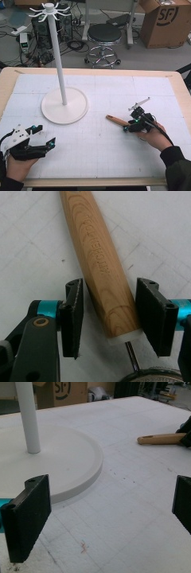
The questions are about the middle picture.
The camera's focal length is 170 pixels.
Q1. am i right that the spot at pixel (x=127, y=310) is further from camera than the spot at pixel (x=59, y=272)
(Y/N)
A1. N

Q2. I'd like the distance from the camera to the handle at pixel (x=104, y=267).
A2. 0.10 m

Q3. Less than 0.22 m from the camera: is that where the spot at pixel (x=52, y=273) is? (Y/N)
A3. Y

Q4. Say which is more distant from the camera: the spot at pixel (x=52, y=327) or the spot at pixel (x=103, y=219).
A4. The spot at pixel (x=103, y=219)

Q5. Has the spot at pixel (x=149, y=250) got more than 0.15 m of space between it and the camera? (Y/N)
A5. N

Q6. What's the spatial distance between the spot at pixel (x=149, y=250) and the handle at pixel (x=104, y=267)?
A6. 0.03 m

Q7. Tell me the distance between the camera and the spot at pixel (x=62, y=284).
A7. 0.11 m

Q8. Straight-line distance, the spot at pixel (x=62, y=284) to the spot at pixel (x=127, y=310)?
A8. 0.05 m

